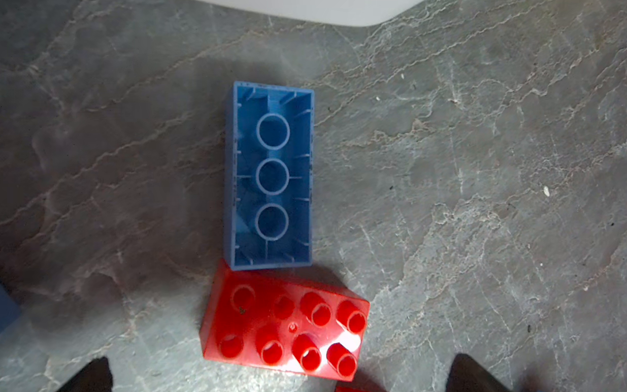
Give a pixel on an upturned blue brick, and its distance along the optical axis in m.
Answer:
(268, 176), 0.131 m

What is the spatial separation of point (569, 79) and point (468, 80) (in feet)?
0.26

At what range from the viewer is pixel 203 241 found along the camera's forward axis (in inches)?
5.54

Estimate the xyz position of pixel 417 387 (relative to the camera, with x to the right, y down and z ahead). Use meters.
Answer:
(0.051, 0.091, 0.185)

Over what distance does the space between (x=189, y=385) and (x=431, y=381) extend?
12.2 centimetres

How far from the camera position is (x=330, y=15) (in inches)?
5.41

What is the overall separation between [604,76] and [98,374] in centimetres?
30.4

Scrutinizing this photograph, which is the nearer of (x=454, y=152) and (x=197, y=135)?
(x=197, y=135)

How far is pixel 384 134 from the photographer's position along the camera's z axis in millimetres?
173

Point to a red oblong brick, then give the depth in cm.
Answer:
(284, 331), 13.5 cm

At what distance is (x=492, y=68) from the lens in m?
0.20

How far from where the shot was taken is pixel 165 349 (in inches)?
5.36

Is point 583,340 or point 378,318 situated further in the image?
point 583,340

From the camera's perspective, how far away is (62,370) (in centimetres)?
12.2

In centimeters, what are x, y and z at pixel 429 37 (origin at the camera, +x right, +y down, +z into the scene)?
(5.9, -7.7, 18.2)

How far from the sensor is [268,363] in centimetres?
12.9

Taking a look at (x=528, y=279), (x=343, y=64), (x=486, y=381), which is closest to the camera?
(x=486, y=381)

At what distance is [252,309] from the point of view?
5.09 inches

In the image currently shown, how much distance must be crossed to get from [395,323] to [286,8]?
0.476 feet
